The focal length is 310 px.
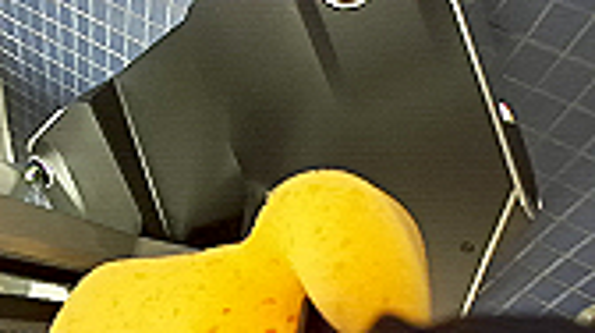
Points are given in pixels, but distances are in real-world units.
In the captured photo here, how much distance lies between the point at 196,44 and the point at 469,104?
0.243 m

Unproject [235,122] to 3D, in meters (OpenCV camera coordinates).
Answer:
(-0.053, -0.047, 0.308)

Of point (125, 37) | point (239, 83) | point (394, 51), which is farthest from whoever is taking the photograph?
point (125, 37)

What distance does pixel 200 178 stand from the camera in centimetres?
39.3

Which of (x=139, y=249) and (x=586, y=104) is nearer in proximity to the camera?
(x=139, y=249)

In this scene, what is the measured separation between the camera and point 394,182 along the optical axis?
0.842 feet

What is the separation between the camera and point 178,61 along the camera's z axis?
1.214 feet

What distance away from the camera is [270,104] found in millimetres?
284

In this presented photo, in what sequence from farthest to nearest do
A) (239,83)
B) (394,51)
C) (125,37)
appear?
(125,37) > (239,83) > (394,51)

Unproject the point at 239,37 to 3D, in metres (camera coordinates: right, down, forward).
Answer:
(-0.045, -0.118, 0.276)

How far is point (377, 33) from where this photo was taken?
8.77 inches

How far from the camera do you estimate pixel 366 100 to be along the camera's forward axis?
245 millimetres

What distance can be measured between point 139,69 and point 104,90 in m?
0.064

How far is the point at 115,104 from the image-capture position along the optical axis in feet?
1.406

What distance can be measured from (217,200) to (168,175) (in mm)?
87

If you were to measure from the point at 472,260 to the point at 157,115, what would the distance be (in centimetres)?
38.6

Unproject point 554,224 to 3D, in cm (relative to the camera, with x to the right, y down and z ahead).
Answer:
(44.7, 9.4, 51.8)

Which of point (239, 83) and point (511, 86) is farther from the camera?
point (511, 86)

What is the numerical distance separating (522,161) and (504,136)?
0.037 metres

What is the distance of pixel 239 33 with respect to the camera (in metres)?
0.275

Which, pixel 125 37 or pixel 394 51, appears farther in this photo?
pixel 125 37

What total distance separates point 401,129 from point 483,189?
0.074 metres

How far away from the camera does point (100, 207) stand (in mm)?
466
